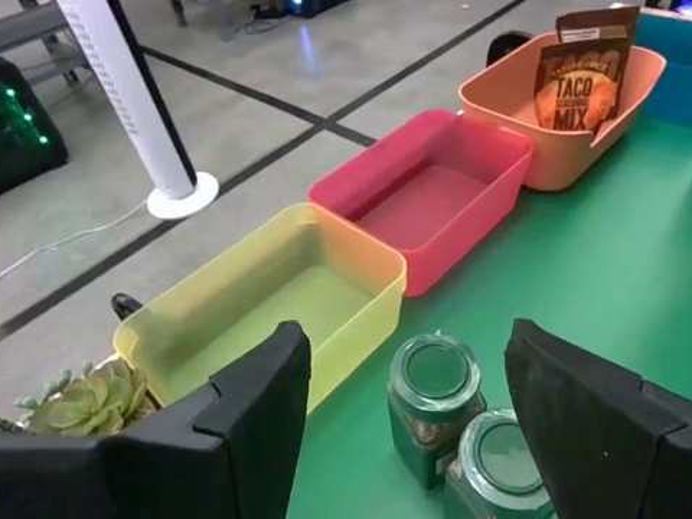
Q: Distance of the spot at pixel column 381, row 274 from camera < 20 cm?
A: No
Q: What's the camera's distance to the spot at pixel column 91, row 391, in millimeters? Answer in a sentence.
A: In camera coordinates, the spot at pixel column 91, row 391 has a depth of 281 mm.
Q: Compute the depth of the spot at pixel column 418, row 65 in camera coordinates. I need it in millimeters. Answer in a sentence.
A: From where the picture was taken, the spot at pixel column 418, row 65 is about 2627 mm away.
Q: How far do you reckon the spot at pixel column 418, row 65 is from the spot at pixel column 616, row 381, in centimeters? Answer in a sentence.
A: The segment joining the spot at pixel column 418, row 65 and the spot at pixel column 616, row 381 has a length of 281.2 cm.
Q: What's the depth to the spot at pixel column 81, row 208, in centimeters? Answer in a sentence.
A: The range from the camera to the spot at pixel column 81, row 208 is 208.8 cm.
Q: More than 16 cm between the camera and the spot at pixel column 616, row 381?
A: No
